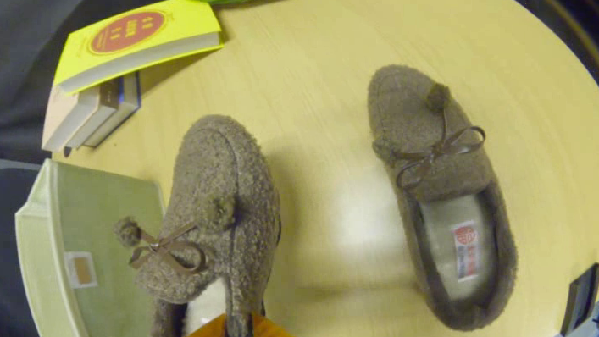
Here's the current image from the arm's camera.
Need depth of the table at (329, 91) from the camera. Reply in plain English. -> Around 28.9 cm.
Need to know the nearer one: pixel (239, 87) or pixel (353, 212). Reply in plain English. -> Pixel (353, 212) is closer to the camera.
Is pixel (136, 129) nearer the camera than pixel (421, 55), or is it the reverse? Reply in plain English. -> Pixel (421, 55) is closer to the camera.
